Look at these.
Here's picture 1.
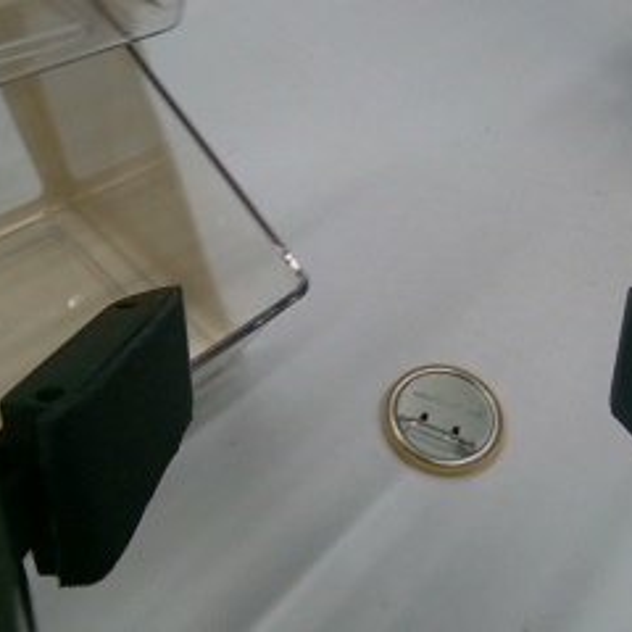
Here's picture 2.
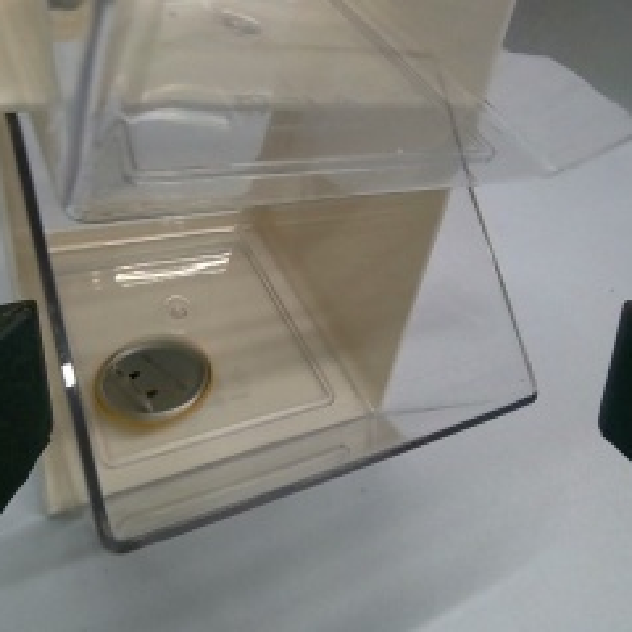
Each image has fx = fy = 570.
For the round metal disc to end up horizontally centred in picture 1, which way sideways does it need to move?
left
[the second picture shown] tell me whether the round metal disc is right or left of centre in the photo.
left
